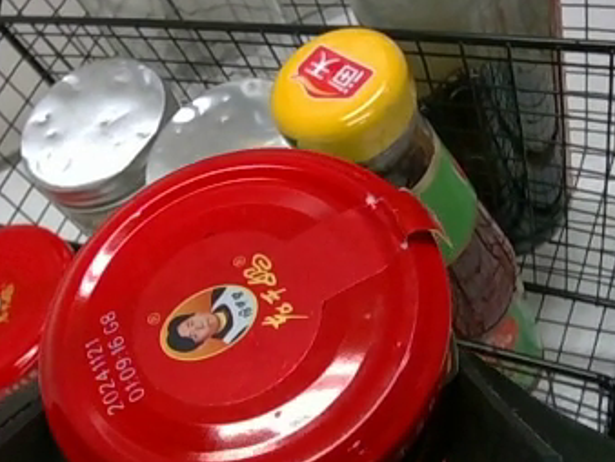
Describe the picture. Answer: Several jars and bottles with red, silver and yellow lids are gathered in and around a black wire basket.
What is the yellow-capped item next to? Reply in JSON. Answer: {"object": "yellow-capped bottle", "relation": "next to", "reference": "silver-lidded container"}
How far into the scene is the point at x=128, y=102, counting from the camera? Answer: In this image, the depth of the point at x=128, y=102 is roughly 24.4cm.
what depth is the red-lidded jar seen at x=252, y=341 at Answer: From the viewpoint of this photo, the red-lidded jar seen at x=252, y=341 is 10.2cm away.
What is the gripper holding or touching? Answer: No gripper contact is clearly visible
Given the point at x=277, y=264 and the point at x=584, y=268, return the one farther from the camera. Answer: In this photo, of the point at x=277, y=264 and the point at x=584, y=268, the more distant one is the point at x=584, y=268.
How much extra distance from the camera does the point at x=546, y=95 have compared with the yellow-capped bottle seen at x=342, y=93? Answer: The front-to-back separation from the yellow-capped bottle seen at x=342, y=93 back to the point at x=546, y=95 is 8.6cm.
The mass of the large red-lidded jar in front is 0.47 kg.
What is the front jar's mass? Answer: 0.47 kg
